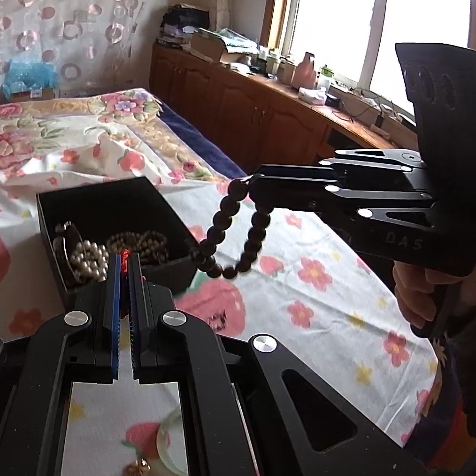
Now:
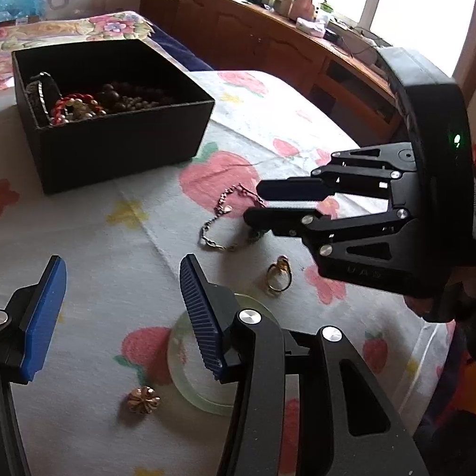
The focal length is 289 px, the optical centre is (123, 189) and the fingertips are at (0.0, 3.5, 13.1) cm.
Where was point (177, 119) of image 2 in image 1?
[172, 270]
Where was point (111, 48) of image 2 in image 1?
[123, 187]
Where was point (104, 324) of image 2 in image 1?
[113, 419]
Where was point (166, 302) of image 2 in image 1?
[158, 406]
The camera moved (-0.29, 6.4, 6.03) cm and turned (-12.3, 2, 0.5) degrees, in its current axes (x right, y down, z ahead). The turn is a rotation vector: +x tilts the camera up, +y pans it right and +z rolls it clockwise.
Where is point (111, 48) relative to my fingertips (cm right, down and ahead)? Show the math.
Same point in image 1: (123, 187)
Lens distortion: too large to triangulate
Depth ≈ 25.4 cm
Right of the camera ≈ -1.1 cm
Down from the camera ≈ -13.6 cm
Offset = (right, down, depth) − fingertips = (-1.1, -13.6, 25.4) − (0.0, 3.5, 13.1) = (-1.1, -17.1, 12.3) cm
Between the fingers? no
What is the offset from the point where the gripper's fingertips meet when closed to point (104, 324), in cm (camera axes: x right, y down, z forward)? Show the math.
Same point in image 1: (113, 419)
Lens distortion: too large to triangulate
Depth ≈ 13.9 cm
Right of the camera ≈ -1.0 cm
Down from the camera ≈ 7.0 cm
Offset = (right, down, depth) − fingertips = (-1.0, 7.0, 13.9) − (0.0, 3.5, 13.1) = (-1.0, 3.5, 0.8) cm
Between the fingers? no
